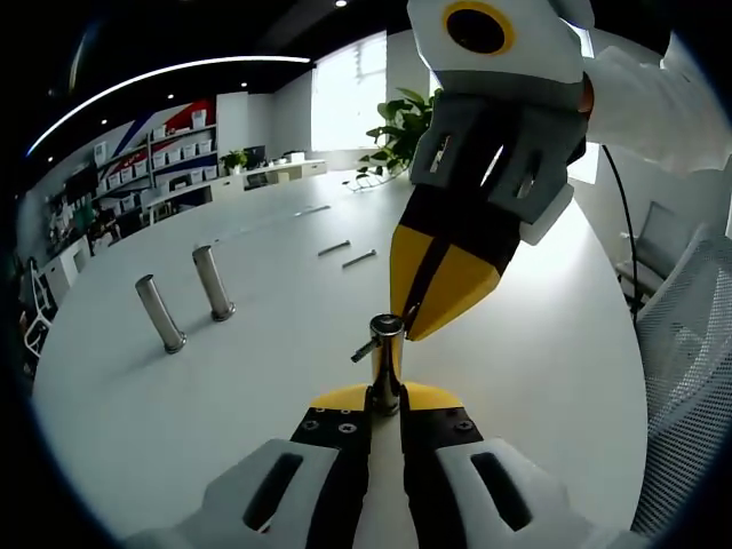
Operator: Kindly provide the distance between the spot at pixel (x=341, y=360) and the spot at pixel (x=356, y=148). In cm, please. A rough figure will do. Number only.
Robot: 366
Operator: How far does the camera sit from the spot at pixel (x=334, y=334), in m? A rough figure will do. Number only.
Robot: 0.18
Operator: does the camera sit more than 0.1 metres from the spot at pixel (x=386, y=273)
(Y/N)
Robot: Y
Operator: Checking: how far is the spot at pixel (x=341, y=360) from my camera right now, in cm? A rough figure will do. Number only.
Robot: 16
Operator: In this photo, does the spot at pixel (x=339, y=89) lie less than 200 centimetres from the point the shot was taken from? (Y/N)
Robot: N
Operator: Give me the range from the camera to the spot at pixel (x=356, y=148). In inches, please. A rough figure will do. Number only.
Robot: 126
